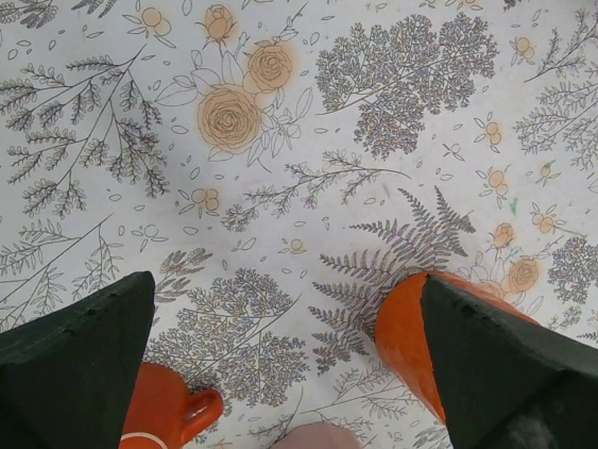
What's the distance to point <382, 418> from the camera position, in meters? Somewhere near 0.353 meters.
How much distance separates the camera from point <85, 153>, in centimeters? It's 26.6 centimeters away.
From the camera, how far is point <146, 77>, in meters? Roughly 0.267 meters from the viewpoint.
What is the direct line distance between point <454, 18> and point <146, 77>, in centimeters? Estimated: 20.4 centimeters.
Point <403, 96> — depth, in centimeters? That's 30.8 centimeters.
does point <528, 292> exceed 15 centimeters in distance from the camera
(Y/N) Y.
